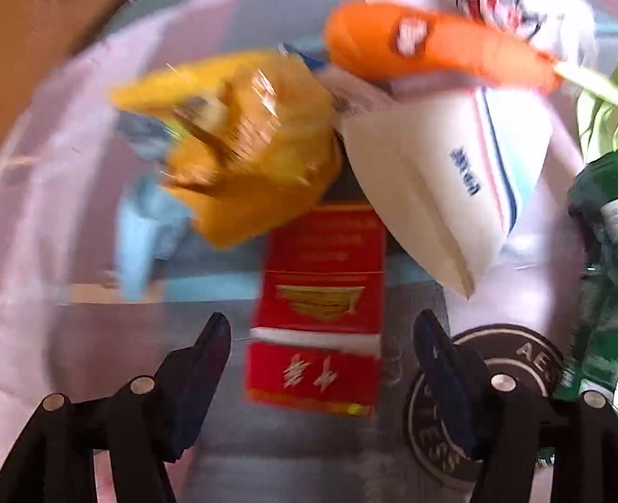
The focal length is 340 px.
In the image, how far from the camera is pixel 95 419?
2.59 inches

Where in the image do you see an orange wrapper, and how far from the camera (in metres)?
(428, 45), 0.144 metres

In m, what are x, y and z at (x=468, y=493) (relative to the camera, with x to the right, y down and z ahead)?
(0.072, 0.115, 0.114)

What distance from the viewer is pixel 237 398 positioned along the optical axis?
163 millimetres

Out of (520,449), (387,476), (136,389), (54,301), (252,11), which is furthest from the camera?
(252,11)

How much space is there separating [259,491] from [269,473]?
13mm

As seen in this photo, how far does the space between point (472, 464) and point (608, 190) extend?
0.445ft

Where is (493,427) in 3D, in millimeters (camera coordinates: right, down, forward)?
(41, 41, 61)

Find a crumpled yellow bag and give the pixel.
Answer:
(253, 149)

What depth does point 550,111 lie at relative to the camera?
0.171 m

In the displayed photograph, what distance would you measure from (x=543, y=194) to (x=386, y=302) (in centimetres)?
10.9

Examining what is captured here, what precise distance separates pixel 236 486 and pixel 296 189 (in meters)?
0.159

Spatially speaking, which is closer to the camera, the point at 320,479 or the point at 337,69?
the point at 320,479

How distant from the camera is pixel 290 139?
0.157 m

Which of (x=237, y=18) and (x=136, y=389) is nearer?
(x=136, y=389)

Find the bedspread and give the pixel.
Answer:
[29, 215]

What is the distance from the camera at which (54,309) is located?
227 mm

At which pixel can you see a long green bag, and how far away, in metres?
[614,270], 0.091 metres

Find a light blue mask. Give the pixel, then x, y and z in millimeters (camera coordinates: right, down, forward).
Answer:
(144, 226), at (-88, -12, 164)

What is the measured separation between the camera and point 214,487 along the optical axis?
14.6 centimetres

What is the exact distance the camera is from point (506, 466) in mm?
47

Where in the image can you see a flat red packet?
(316, 308)

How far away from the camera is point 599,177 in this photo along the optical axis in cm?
10.2
